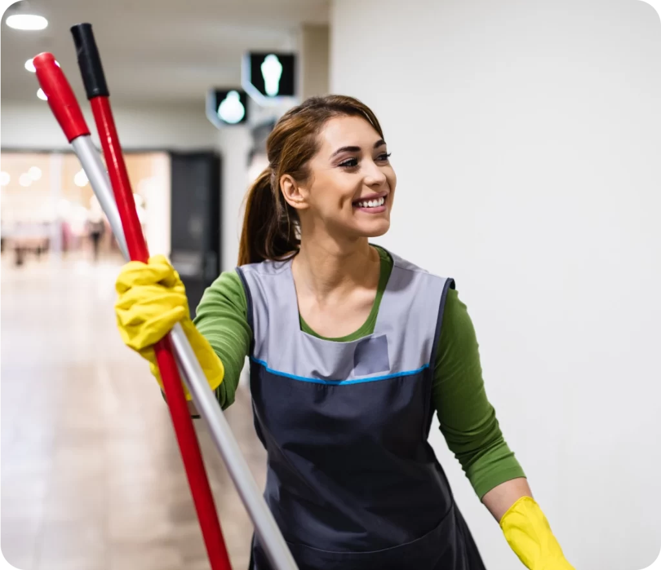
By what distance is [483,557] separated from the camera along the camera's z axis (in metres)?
2.46

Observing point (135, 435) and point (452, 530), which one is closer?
point (452, 530)

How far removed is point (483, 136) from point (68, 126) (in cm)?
153

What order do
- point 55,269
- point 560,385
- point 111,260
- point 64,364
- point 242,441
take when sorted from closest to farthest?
point 560,385 < point 242,441 < point 64,364 < point 55,269 < point 111,260

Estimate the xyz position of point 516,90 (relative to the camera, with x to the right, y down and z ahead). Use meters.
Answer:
(0.50, -0.52, 2.07)

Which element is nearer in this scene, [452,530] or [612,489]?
[452,530]

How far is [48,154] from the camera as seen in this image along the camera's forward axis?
10000 millimetres

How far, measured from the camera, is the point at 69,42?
5418mm

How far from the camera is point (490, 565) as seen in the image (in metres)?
2.41

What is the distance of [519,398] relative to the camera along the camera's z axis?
2.15 m

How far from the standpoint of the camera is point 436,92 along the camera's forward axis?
101 inches

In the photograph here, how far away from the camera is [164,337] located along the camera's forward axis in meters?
0.97

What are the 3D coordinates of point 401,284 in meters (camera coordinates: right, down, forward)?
(0.13, 0.00, 1.36)

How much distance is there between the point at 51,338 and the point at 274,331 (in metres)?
7.23

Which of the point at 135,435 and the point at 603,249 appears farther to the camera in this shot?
the point at 135,435

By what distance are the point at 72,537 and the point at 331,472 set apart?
92.0 inches

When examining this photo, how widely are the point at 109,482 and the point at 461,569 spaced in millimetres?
2799

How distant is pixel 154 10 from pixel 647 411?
383cm

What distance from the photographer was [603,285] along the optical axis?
1.73m

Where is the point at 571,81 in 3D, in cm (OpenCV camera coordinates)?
(57, -48, 182)

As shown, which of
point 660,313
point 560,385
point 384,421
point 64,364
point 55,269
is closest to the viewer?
point 384,421

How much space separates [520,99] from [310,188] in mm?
924

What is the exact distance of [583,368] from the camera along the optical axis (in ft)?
5.95
